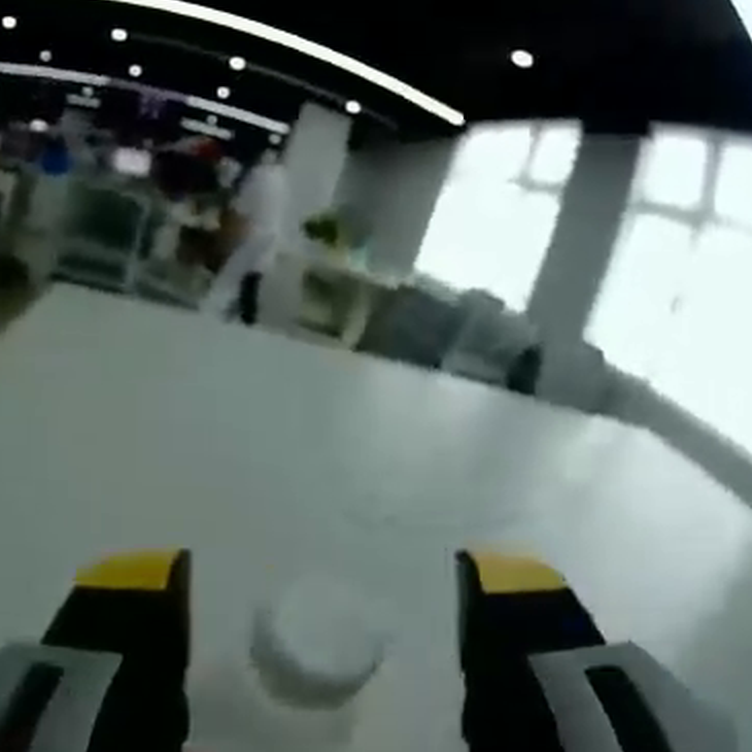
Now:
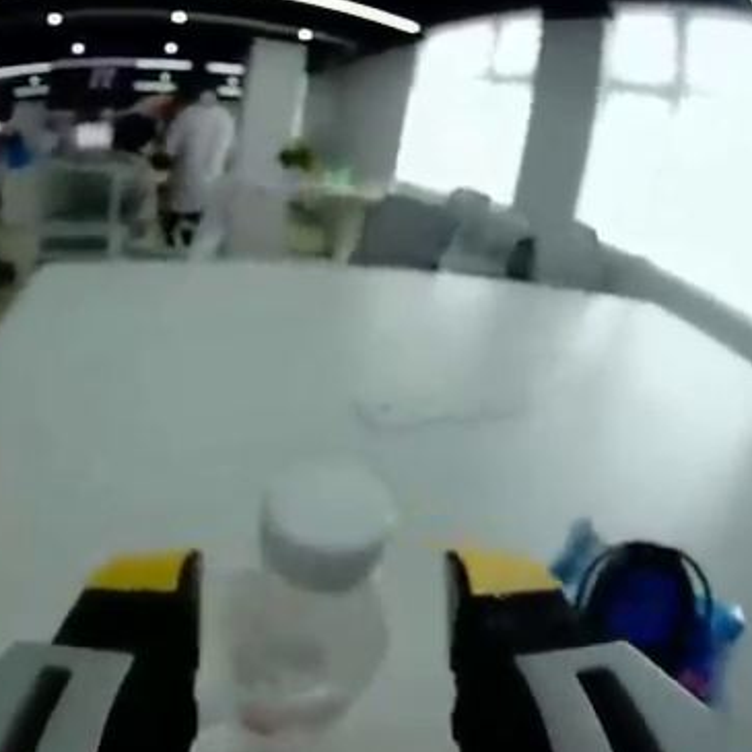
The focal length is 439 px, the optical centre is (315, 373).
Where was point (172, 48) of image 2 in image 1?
[224, 93]
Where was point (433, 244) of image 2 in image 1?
[439, 338]
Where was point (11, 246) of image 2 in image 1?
[29, 248]
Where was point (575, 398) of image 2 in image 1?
[560, 517]
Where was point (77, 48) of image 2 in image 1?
[134, 70]
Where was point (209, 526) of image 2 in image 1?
hidden
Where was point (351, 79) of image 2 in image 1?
[388, 162]
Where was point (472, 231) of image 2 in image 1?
[480, 332]
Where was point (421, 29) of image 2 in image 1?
[464, 123]
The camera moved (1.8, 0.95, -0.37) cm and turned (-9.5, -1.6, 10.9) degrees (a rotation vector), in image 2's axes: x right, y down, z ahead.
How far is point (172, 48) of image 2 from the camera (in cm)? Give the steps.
In image 1: (224, 93)
Lens distortion: too large to triangulate
Depth ~ 394.5 cm
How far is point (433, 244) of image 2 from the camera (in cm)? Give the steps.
In image 1: (439, 338)
Lens distortion: too large to triangulate
Depth ~ 138.3 cm
